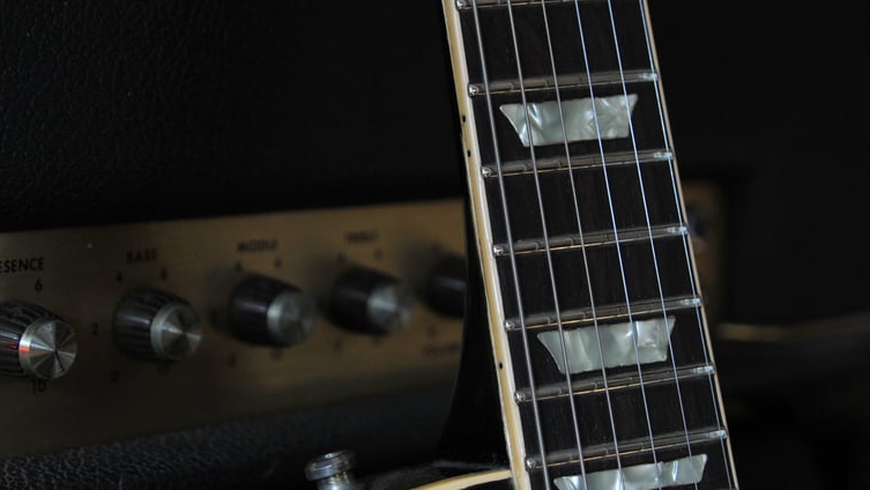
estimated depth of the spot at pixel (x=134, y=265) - 47.9 centimetres
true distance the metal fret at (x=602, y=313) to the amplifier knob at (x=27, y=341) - 14.6 centimetres
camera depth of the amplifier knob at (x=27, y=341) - 44.6 centimetres
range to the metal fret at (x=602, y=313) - 45.3 centimetres
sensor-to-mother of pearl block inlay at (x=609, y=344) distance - 45.4 centimetres
